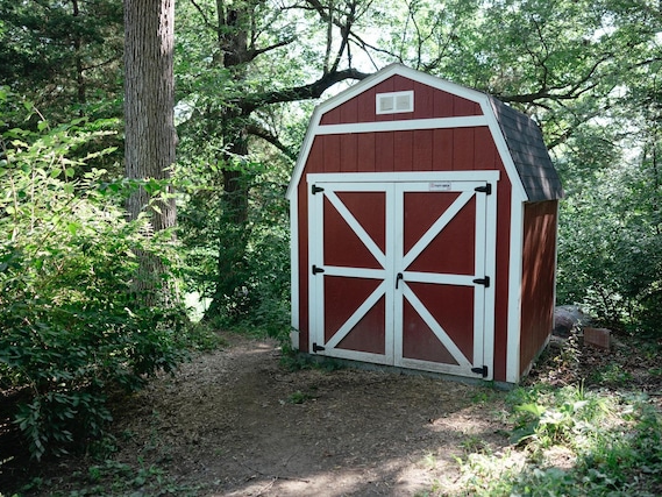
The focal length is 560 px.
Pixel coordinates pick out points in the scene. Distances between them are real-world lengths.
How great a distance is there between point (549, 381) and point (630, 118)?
5.85 meters

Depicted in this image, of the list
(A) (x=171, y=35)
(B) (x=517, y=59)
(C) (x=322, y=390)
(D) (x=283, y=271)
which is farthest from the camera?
(B) (x=517, y=59)

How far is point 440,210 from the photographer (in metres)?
5.92

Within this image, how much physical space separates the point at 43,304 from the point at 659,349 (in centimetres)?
736

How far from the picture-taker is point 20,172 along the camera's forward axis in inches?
160

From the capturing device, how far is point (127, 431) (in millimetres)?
4841

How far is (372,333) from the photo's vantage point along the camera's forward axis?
6408 millimetres

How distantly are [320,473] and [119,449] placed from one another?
1700mm

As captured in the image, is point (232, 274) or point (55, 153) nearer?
point (55, 153)

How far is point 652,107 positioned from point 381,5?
6784 millimetres

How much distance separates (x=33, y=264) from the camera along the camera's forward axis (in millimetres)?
4018

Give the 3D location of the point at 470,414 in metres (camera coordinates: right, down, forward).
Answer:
(1.28, 1.52, 5.07)

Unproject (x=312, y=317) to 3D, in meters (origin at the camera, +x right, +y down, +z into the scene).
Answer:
(-0.22, 0.83, 6.80)

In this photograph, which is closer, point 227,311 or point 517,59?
point 227,311

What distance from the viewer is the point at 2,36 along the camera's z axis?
9.19 m

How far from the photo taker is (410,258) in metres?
6.11

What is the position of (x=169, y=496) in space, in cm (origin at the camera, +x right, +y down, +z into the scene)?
(-110, 170, 385)

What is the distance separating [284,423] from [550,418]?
2312 millimetres

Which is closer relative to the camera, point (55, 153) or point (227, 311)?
point (55, 153)

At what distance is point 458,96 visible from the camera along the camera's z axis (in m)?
5.71

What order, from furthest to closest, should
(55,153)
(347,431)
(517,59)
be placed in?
(517,59) > (347,431) > (55,153)

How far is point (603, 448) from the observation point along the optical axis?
3640mm

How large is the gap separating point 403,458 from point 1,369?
3.09 metres
